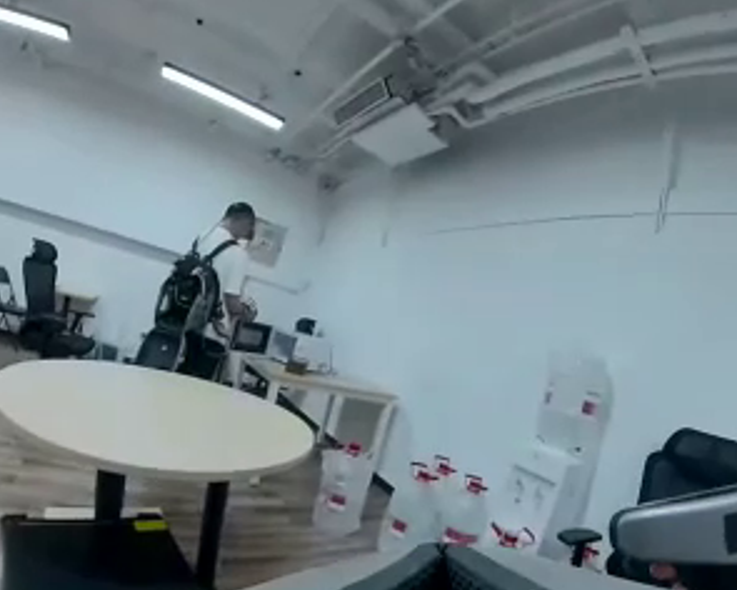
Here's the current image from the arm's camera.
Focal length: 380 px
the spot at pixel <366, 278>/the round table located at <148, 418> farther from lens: the spot at pixel <366, 278>
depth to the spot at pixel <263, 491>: 2.48 meters
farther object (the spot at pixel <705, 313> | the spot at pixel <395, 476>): the spot at pixel <395, 476>
